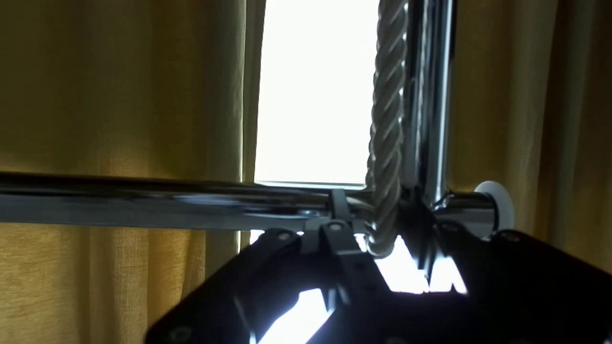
The spot at pixel column 199, row 244 sits deeper in the scene than the chrome upright pole @ column 433, row 95, by 60.8 centimeters.
The distance of the chrome upright pole @ column 433, row 95 from the top rail @ column 143, row 203 is about 15.5 centimeters.
The 3D distance between the spot at pixel column 216, row 206 and the spot at pixel column 285, row 218 comes to 3.5 centimeters.
The range from the camera to the top rail @ column 143, row 203 is 17.6 centimeters.
The distance from the camera to the spot at pixel column 285, row 218 is 18.0 centimeters.
From where the picture was taken, the spot at pixel column 298, row 141 is about 84.9 centimeters away.
Of the spot at pixel column 216, row 206 and the spot at pixel column 129, row 320, the camera is closer to the spot at pixel column 216, row 206.
